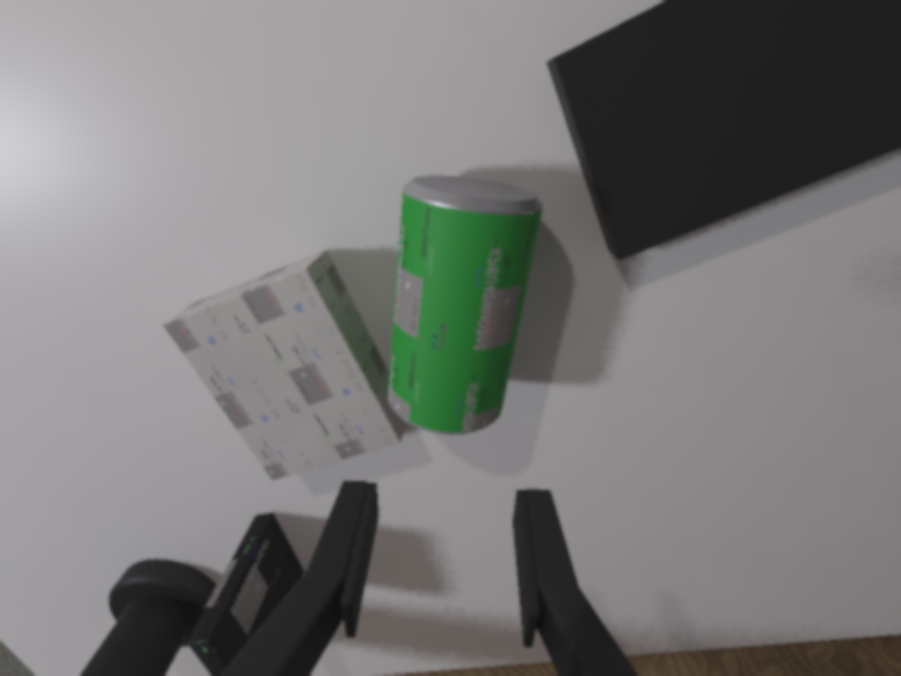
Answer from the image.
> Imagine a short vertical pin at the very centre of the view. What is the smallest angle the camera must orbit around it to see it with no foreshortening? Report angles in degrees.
Approximately 64 degrees
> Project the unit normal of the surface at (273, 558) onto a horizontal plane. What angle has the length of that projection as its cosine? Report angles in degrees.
Approximately 0 degrees
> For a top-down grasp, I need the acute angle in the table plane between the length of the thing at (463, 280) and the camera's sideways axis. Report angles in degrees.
Approximately 83 degrees
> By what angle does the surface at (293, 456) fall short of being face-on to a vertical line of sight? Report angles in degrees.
Approximately 0 degrees
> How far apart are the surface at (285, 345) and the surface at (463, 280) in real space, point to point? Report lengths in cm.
Approximately 11.4 centimetres
